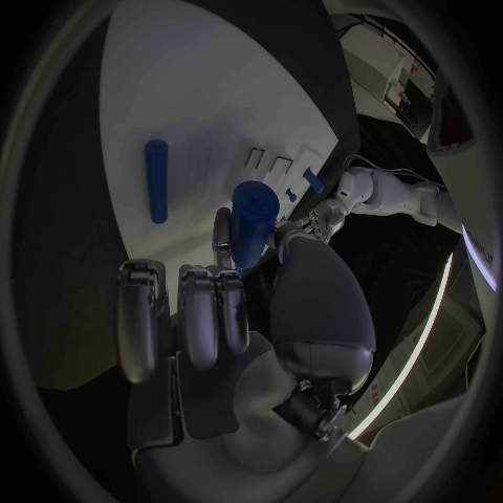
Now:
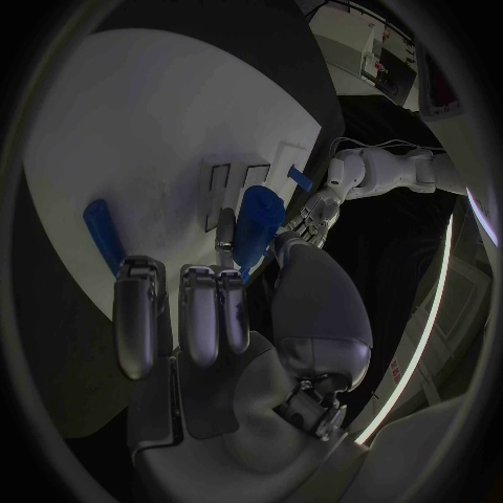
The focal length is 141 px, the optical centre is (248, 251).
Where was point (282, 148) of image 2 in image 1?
[303, 150]
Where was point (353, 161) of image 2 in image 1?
[363, 179]
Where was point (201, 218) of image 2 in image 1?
[230, 189]
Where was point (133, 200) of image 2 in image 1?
[185, 153]
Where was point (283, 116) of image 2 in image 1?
[308, 123]
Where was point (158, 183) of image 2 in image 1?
[208, 147]
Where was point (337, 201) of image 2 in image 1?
[344, 212]
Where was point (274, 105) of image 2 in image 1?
[303, 112]
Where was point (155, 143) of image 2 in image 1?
[214, 113]
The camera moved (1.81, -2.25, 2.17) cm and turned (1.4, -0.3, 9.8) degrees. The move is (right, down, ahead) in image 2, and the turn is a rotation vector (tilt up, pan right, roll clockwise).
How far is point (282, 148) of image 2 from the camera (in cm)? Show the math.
In image 1: (303, 150)
Lens distortion: too large to triangulate
Depth ≈ 17.6 cm
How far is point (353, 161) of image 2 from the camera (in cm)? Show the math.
In image 1: (363, 179)
Lens distortion: too large to triangulate
Depth ≈ 29.1 cm
